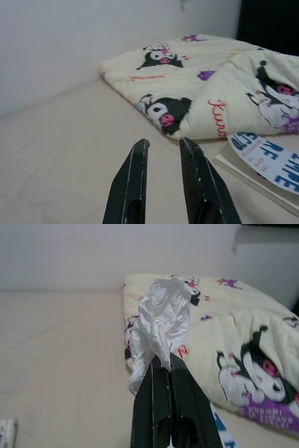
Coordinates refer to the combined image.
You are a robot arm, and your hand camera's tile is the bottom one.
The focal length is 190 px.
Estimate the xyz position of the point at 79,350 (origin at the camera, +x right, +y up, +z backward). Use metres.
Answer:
(-0.218, -0.051, -0.595)

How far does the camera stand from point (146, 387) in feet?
0.249

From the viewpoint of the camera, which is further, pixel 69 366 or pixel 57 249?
pixel 57 249

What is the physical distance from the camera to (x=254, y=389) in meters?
0.395

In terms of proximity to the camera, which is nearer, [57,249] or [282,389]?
[282,389]

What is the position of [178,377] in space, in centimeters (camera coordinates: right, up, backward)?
(1.2, -1.8, -7.8)

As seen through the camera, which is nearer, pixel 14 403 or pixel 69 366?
pixel 14 403

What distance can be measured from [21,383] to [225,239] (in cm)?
102.2

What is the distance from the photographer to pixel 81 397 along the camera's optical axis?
1.497 feet

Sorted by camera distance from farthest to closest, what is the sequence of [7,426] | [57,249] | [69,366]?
1. [57,249]
2. [69,366]
3. [7,426]

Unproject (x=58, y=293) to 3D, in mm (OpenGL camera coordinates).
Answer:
(-433, 194, -913)

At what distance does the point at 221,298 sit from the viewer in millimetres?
840

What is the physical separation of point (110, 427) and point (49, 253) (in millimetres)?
814

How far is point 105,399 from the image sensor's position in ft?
1.499

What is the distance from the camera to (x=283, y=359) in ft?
1.345

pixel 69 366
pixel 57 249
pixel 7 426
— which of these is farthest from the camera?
pixel 57 249

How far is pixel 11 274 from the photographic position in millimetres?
878

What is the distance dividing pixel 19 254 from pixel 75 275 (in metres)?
0.241

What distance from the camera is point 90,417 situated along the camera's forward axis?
414mm

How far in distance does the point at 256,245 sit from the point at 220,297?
0.401 metres

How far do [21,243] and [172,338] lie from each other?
1.001 meters

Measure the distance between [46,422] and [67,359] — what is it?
0.197 metres

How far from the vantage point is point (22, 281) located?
2.945 feet
